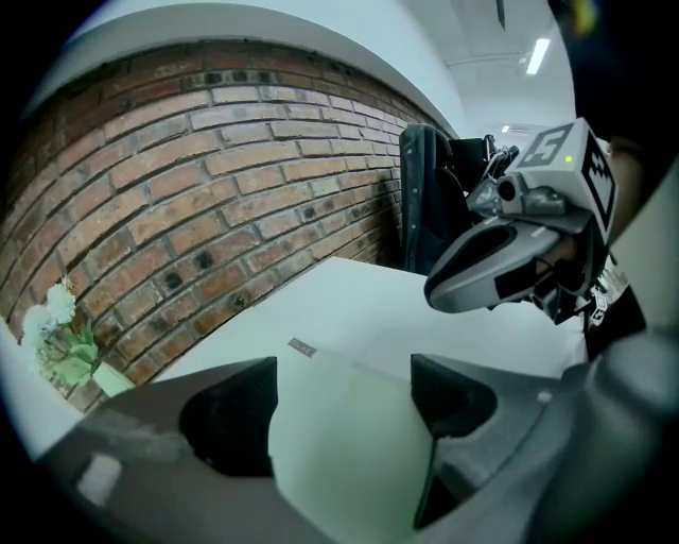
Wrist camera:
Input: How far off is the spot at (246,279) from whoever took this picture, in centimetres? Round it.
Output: 34cm
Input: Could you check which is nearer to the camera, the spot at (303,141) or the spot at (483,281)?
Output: the spot at (483,281)
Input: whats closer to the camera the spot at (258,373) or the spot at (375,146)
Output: the spot at (258,373)
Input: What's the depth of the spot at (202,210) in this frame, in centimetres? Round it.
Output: 25cm
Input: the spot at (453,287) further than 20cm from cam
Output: no
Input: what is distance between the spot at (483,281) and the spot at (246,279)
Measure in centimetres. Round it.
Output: 41cm
